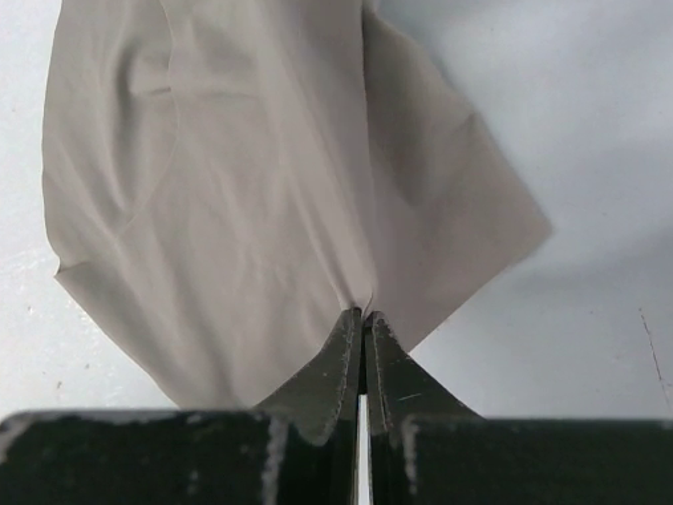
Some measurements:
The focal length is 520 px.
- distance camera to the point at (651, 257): 170 millimetres
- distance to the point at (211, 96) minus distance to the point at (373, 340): 100 millimetres
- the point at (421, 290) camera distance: 177 millimetres
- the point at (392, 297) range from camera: 171 millimetres
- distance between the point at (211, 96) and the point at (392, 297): 114 millimetres
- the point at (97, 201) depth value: 240 millimetres
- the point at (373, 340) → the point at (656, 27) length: 143 millimetres
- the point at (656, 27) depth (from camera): 165 millimetres
